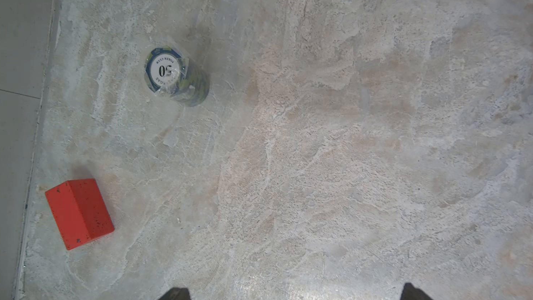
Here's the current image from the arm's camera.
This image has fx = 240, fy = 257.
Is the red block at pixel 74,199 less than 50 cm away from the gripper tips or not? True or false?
true
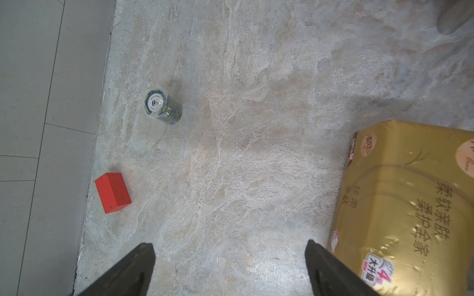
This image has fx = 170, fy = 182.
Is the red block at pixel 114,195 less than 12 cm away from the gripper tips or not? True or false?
false
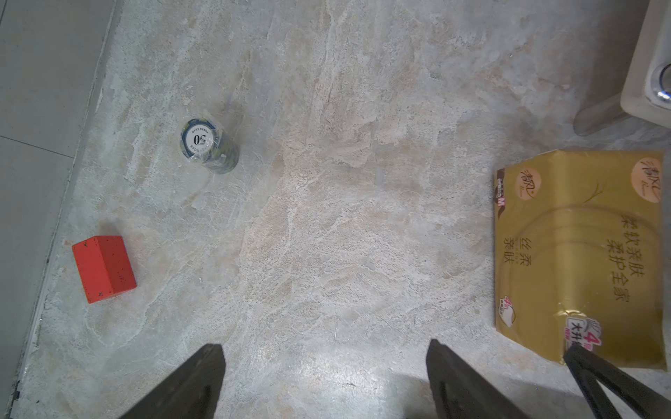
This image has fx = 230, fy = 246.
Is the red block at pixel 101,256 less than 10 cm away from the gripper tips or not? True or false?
false
